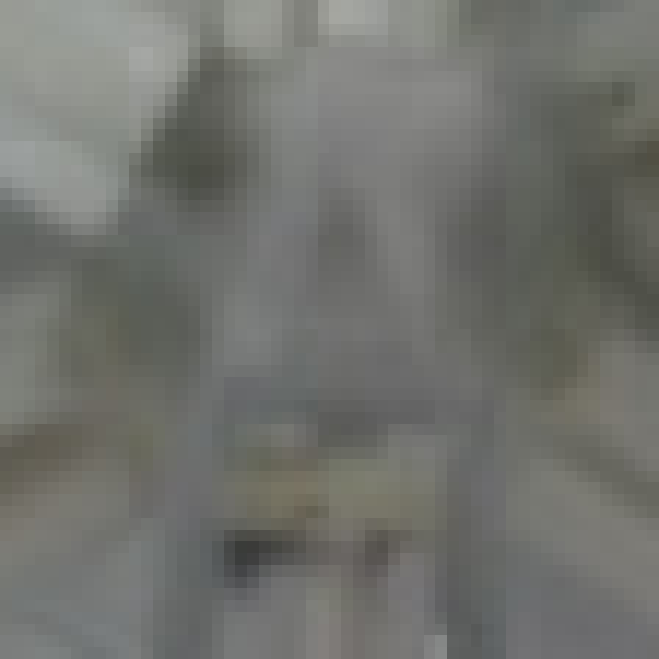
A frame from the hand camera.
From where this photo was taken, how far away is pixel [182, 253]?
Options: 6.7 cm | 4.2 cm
6.7 cm
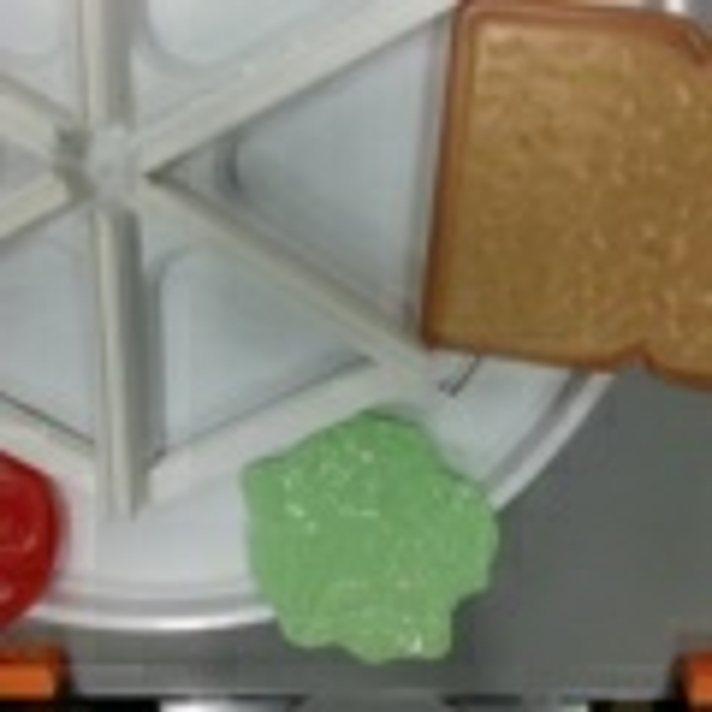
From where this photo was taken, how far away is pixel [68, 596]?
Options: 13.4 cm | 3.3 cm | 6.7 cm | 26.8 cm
26.8 cm
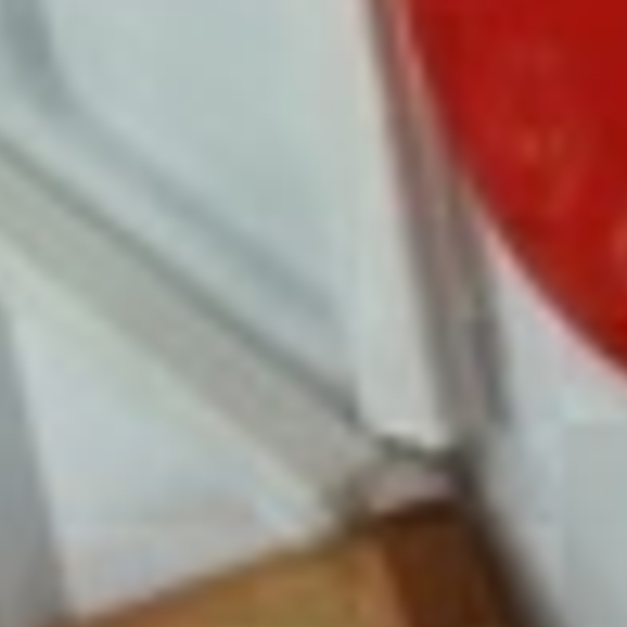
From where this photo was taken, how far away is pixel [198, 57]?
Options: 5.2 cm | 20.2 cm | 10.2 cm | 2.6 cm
20.2 cm
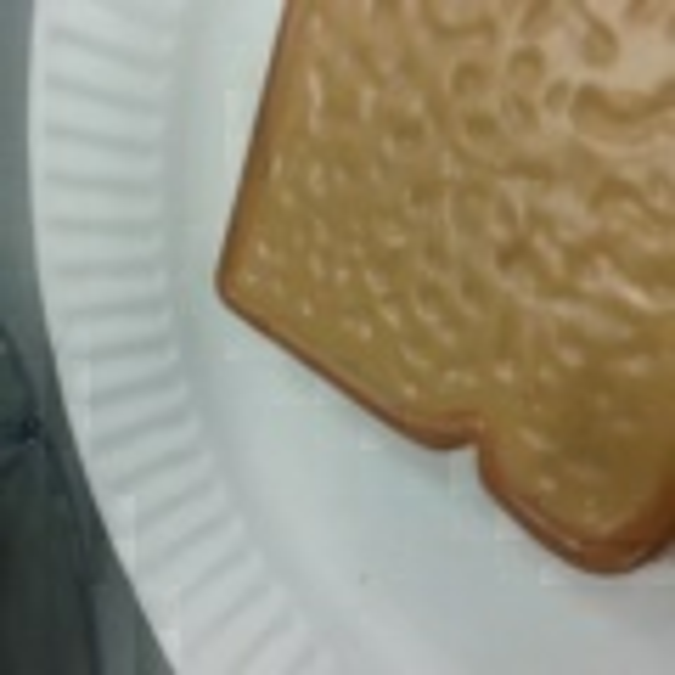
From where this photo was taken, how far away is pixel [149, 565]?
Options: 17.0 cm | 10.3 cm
17.0 cm
